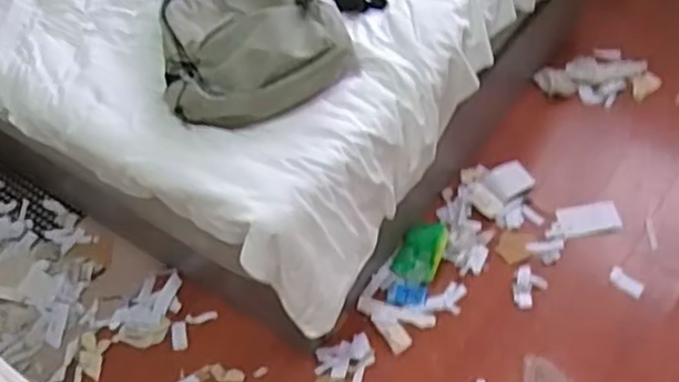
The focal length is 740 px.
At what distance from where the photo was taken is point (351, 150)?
1.351 m

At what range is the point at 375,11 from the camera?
61.85 inches

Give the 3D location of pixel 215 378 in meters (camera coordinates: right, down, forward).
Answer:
(-0.263, 0.397, 1.564)

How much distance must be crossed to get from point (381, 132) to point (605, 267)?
25.22 inches

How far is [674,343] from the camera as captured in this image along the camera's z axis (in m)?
1.554

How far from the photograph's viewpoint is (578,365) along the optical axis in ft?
5.103

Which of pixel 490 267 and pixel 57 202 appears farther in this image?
pixel 57 202

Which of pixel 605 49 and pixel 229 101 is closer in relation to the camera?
pixel 229 101

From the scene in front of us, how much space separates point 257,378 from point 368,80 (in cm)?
66.5

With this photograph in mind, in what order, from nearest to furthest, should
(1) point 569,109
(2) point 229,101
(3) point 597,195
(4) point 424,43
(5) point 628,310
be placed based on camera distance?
(2) point 229,101, (4) point 424,43, (5) point 628,310, (3) point 597,195, (1) point 569,109

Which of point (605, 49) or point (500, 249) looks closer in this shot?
point (500, 249)

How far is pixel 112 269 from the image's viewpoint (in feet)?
5.694

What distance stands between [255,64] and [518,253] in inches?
31.25

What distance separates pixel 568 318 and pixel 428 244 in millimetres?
340

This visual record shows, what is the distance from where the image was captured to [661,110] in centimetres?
196.5

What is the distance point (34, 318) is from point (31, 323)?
14 mm

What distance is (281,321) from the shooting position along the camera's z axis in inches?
63.94

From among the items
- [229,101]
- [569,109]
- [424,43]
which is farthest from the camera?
[569,109]

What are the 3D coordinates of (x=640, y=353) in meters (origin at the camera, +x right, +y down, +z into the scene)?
(0.627, 0.338, 1.545)

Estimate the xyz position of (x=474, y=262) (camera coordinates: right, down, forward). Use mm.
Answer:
(310, 165, 1706)

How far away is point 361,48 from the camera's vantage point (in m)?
1.497

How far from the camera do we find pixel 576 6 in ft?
6.741

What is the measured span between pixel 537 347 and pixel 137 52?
3.421 ft
